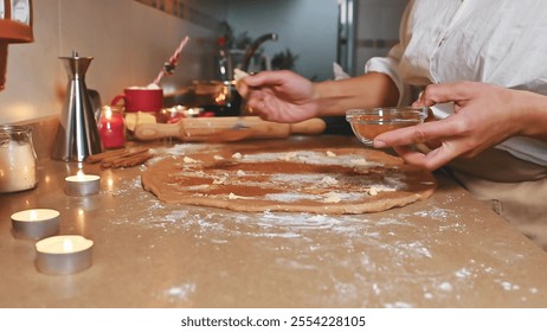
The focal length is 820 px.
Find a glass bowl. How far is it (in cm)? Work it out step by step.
Location: (383, 120)
Edge pixels: (352, 126), (426, 113)
Span in pixels = √((426 - 352)² + (126 - 113)²) = 75 px
Actual span ≈ 10.8 cm
Distance = focal length × actual span / span in pixels = 820 × 10.8 / 75 = 118.1 cm
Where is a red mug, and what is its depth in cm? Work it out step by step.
Location: (141, 100)
Edge pixels: (113, 100), (162, 100)
Span in pixels = 162 - 113 = 49 px
Actual span ≈ 10.5 cm
Distance = focal length × actual span / span in pixels = 820 × 10.5 / 49 = 175.7 cm
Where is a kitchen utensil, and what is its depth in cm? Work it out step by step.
Location: (226, 128)
Edge pixels: (134, 133), (323, 128)
Span in pixels = √((323 - 134)² + (133 - 128)²) = 189 px
Actual span ≈ 37.8 cm
Distance = focal length × actual span / span in pixels = 820 × 37.8 / 189 = 164.0 cm
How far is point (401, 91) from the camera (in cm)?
157.0
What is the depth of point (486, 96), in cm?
112.3
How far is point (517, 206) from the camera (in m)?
1.266
